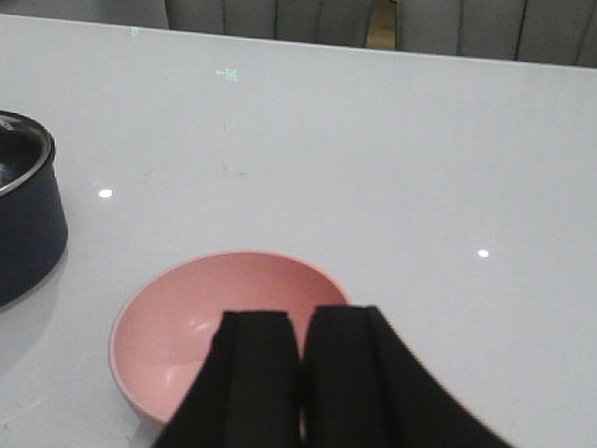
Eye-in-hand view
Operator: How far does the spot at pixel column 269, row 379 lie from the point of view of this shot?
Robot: 9.4 cm
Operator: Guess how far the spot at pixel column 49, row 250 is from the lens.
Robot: 45.2 cm
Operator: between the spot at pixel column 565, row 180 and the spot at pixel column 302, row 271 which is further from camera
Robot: the spot at pixel column 565, row 180
